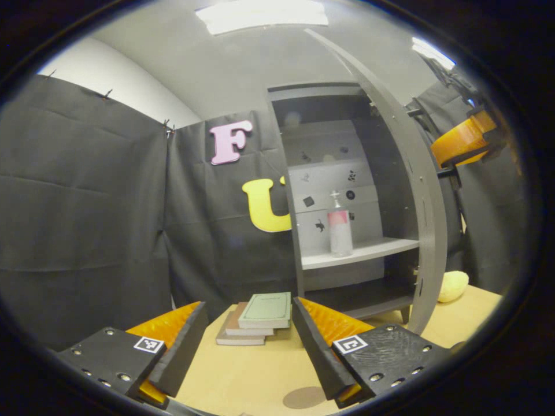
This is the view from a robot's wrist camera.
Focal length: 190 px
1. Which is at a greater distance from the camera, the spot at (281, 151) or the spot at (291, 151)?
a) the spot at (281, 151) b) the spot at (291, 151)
b)
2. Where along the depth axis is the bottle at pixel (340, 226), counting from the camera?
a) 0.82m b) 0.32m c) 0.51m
c)
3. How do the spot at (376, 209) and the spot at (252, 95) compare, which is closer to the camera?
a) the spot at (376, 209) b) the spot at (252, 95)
a)
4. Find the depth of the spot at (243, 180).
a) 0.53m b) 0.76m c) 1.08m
c)
